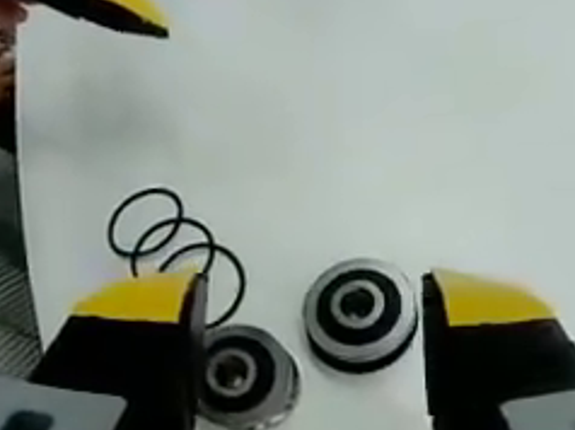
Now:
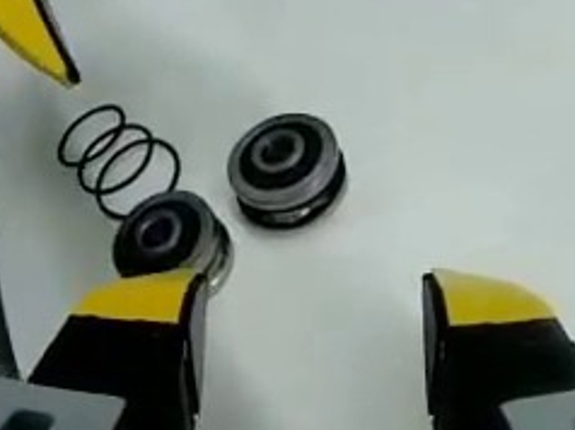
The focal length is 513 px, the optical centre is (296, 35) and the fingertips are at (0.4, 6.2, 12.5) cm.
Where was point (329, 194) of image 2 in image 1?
[402, 345]
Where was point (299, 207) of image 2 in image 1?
[371, 355]
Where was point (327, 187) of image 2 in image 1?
[402, 341]
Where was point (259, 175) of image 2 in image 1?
[338, 327]
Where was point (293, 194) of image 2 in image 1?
[369, 348]
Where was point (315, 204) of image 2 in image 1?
[388, 357]
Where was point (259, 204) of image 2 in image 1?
[332, 349]
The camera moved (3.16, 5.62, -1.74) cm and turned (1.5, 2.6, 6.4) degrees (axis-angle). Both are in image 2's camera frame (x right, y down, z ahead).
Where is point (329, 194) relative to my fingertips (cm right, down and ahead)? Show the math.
Same point in image 1: (402, 345)
Lens distortion: too large to triangulate
Depth by eye ≈ 17.1 cm
Right of the camera ≈ 1.1 cm
Down from the camera ≈ 5.5 cm
Offset = (right, down, depth) − fingertips = (1.1, 5.5, 17.1) − (0.4, 6.2, 12.5) = (0.7, -0.7, 4.6) cm
Would closing now pinch that exact spot? no
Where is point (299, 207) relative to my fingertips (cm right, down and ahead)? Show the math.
Same point in image 1: (371, 355)
Lens distortion: too large to triangulate
Depth by eye ≈ 16.7 cm
Right of the camera ≈ 0.1 cm
Down from the camera ≈ 5.8 cm
Offset = (right, down, depth) − fingertips = (0.1, 5.8, 16.7) − (0.4, 6.2, 12.5) = (-0.3, -0.4, 4.2) cm
Would closing now pinch that exact spot? no
